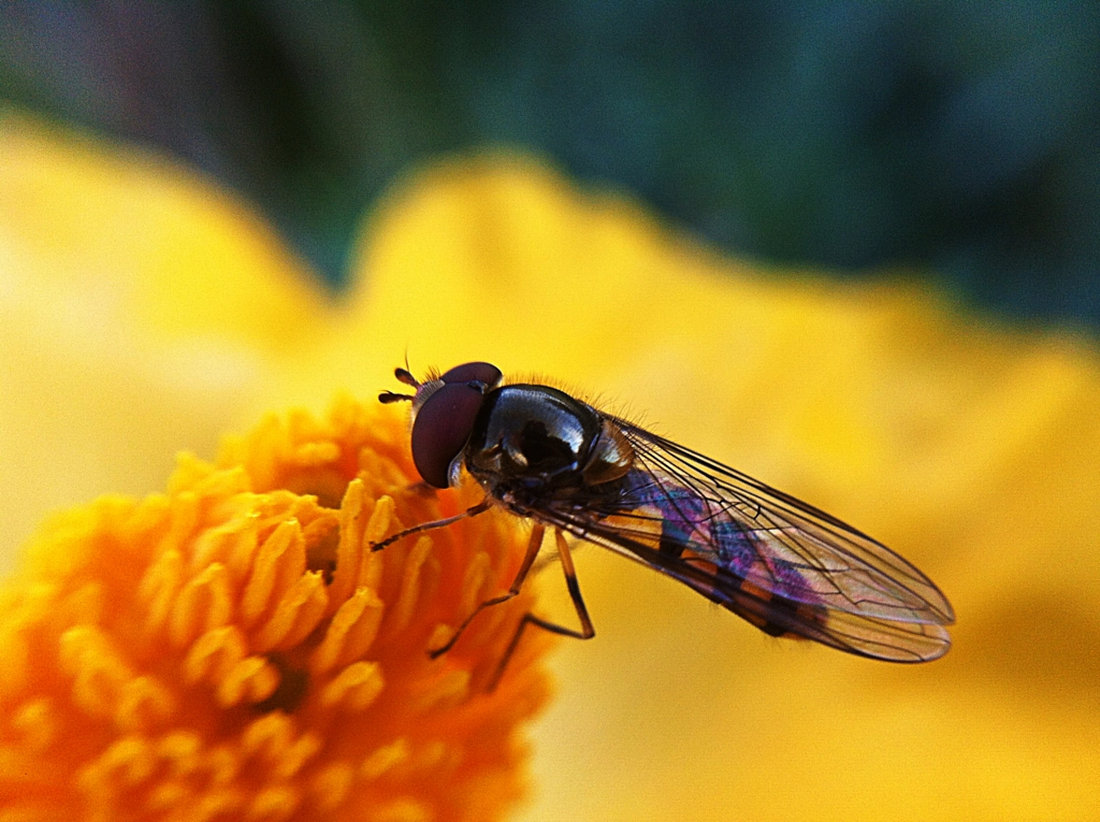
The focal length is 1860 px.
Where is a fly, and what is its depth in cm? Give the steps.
Location: (662, 516)
Opposite edges: (380, 398), (949, 639)
Apparent size = √((949 - 380)² + (639 - 398)²) = 618 px
True size ≈ 1.0 cm
Distance from the camera = focal length · true size / apparent size = 1860 · 1.0 / 618 = 3.0 cm
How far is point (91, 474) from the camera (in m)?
0.043
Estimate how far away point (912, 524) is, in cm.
4.2
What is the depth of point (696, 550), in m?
0.032
